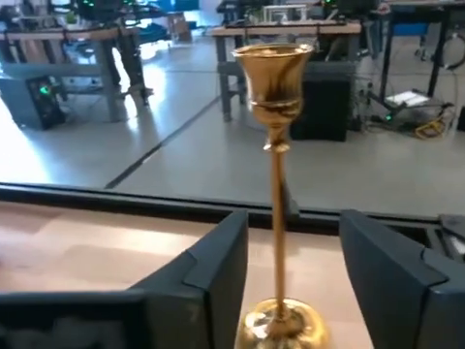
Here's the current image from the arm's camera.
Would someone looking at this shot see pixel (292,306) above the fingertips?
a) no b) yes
a)

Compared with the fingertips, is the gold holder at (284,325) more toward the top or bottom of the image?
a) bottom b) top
a)

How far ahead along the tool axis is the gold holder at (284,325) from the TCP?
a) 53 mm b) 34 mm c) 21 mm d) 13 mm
a)

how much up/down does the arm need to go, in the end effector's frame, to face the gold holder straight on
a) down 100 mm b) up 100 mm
a)

